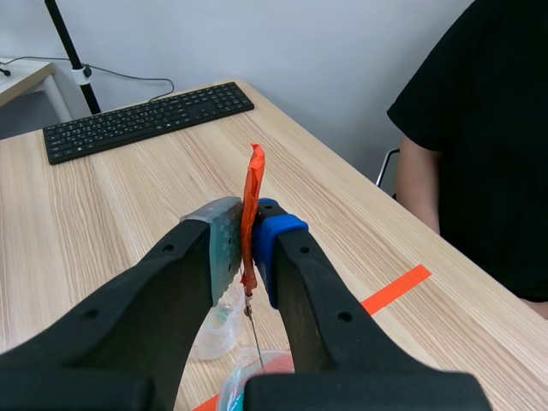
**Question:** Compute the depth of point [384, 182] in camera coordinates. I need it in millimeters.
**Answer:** 847

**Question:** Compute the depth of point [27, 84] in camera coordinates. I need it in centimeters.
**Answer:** 85.1

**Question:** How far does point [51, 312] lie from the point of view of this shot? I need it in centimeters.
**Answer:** 40.8

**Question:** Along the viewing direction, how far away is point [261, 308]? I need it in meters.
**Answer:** 0.415

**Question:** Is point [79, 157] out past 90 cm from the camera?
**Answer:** No.

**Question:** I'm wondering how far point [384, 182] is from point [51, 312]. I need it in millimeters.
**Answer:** 726

